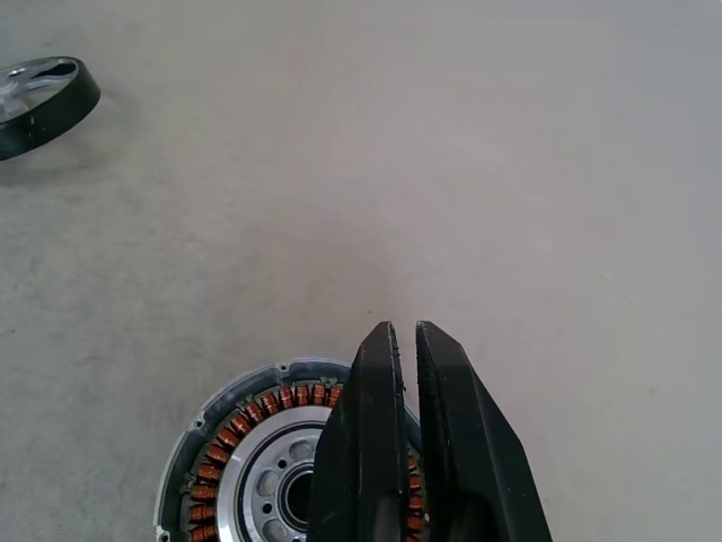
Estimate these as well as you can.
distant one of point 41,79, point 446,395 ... point 41,79
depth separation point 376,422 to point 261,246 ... 132 millimeters
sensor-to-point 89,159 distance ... 227 millimeters
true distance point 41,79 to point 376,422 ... 267 millimeters
